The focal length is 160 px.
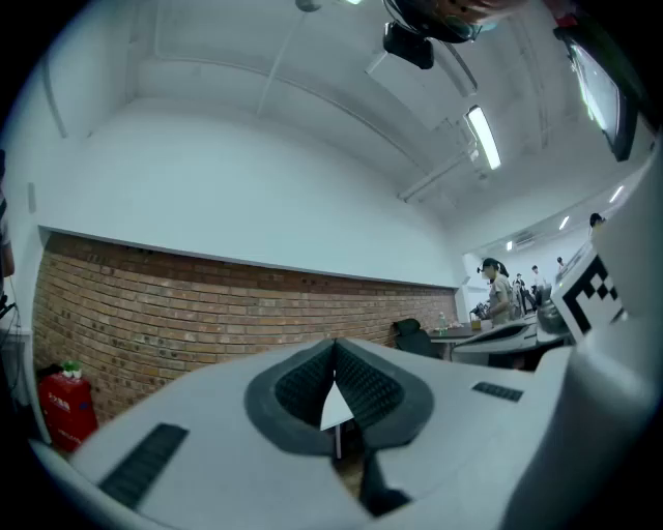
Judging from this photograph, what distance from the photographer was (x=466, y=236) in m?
2.73

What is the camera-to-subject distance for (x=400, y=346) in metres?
1.18

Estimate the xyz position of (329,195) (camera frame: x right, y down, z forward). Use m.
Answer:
(-0.022, -0.637, 1.363)

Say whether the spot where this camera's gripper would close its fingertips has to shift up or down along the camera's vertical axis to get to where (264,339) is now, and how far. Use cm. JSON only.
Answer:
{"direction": "down", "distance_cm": 40.8}

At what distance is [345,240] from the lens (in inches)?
50.51

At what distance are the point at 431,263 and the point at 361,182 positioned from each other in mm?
1530

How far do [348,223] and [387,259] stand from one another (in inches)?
21.45

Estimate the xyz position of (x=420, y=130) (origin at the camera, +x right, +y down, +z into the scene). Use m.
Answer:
(1.201, -1.834, 1.584)

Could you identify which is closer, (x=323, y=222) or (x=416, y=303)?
(x=323, y=222)

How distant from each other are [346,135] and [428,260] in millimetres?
2020

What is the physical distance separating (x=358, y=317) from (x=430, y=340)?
86.7cm

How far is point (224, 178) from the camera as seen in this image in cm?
86.6

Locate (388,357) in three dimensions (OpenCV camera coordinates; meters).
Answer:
(0.032, 0.052, 0.077)

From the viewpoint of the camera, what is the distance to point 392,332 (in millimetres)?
1429

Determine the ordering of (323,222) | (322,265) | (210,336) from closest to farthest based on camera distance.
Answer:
(210,336), (322,265), (323,222)

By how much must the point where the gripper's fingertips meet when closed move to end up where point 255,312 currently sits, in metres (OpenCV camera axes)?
(-0.485, 0.244, 0.781)

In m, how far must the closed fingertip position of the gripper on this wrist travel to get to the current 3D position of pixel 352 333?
1.22

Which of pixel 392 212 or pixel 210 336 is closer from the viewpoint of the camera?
pixel 210 336

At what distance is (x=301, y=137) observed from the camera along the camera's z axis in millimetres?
1456

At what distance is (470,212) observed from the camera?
2680 millimetres

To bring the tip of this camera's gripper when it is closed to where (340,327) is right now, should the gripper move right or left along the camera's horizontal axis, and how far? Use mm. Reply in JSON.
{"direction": "right", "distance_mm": 54}

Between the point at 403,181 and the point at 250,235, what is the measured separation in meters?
2.53

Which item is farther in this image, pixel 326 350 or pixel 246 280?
pixel 246 280

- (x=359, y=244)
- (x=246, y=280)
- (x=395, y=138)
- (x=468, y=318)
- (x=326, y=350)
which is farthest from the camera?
(x=468, y=318)

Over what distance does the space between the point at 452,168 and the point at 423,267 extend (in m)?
1.39

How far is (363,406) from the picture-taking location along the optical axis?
0.07 meters

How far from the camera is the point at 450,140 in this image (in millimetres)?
1606
